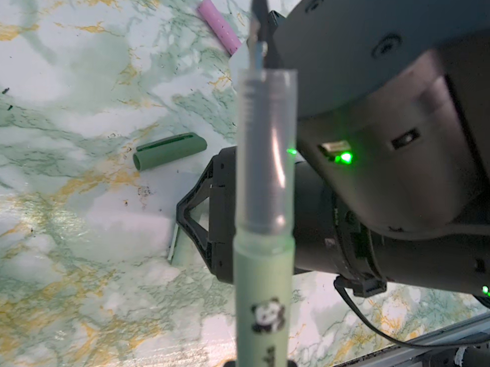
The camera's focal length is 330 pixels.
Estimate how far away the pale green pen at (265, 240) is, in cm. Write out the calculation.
Actual span ≈ 1.1 cm
Edge pixels: (234, 240), (293, 241)
Apparent span = √((293 − 234)² + (241 − 240)²) = 59 px
Distance from the camera = focal length × actual span ÷ apparent span = 330 × 1.1 ÷ 59 = 6.2 cm
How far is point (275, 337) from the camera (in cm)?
6.6
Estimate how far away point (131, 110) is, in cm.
24.8
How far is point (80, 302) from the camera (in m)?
0.216
